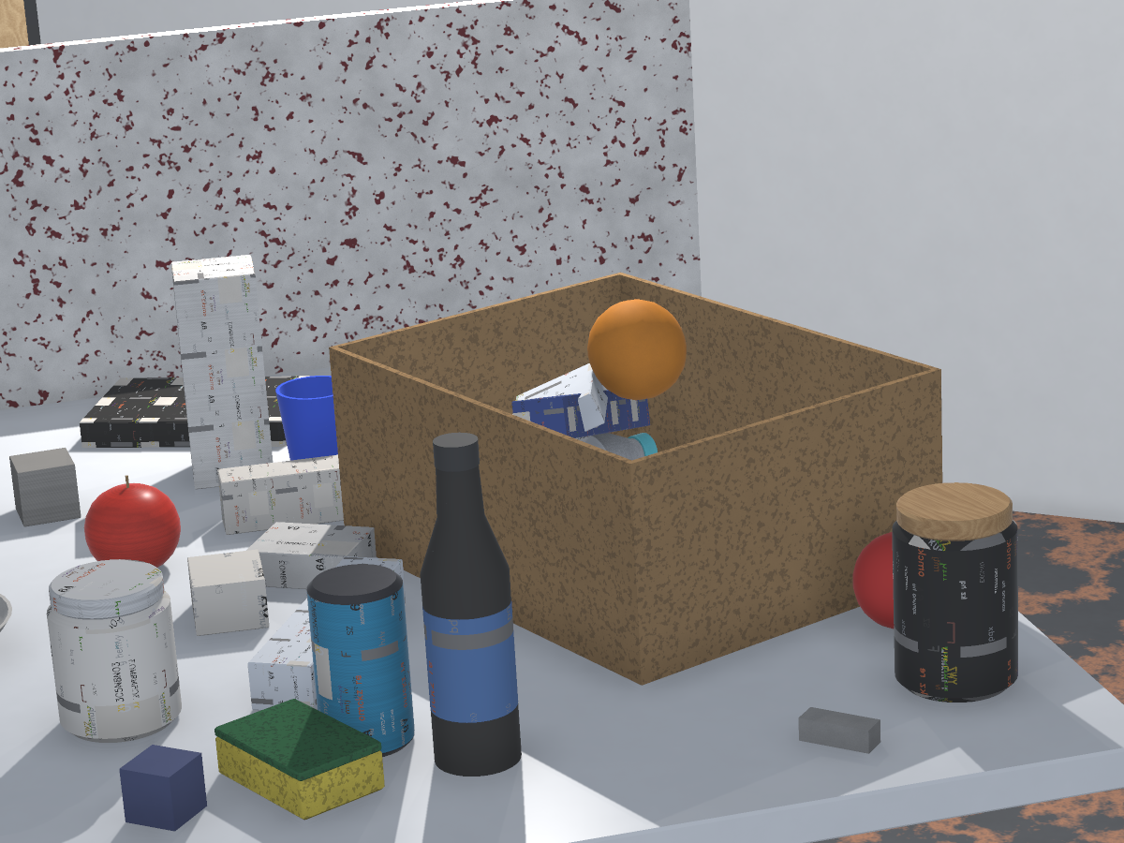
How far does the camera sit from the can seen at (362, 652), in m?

1.9

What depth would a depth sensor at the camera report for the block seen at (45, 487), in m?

2.4

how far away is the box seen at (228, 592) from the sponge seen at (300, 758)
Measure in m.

0.3

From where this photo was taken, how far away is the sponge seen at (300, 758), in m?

1.9

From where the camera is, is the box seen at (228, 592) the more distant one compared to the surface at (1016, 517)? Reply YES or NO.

NO.

